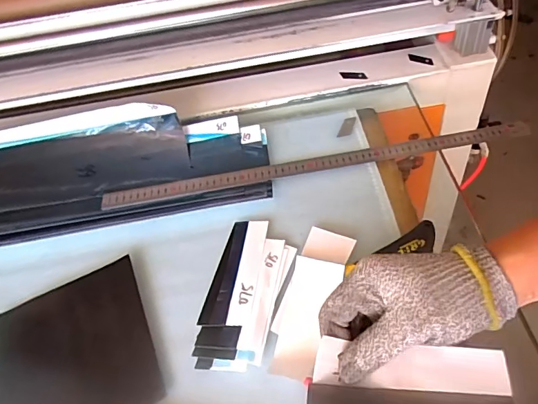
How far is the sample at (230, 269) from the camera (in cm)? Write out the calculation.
Endpoints: (255, 221), (220, 326)
True size ≈ 13.7 cm
Apparent size = sqrt((255 - 220)^2 + (326 - 221)^2) = 111 px
Focal length ≈ 440 px
Distance = focal length * true size / apparent size = 440 * 13.7 / 111 = 54.3 cm
